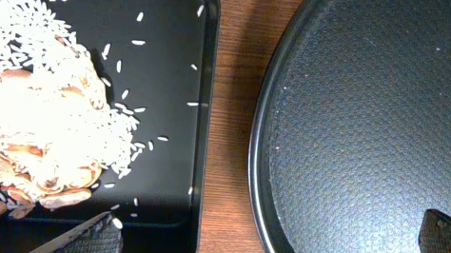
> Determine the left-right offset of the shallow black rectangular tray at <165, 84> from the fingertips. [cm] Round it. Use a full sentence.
The horizontal offset in the image from the tool tip to the shallow black rectangular tray at <165, 84> is 7 centimetres left.
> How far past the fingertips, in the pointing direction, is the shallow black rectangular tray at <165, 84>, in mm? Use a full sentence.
In the gripper's forward direction, the gap from the tips to the shallow black rectangular tray at <165, 84> measures 116 millimetres.
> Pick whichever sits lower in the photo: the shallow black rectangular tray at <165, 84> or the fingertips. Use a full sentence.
The fingertips are lower in the photo.
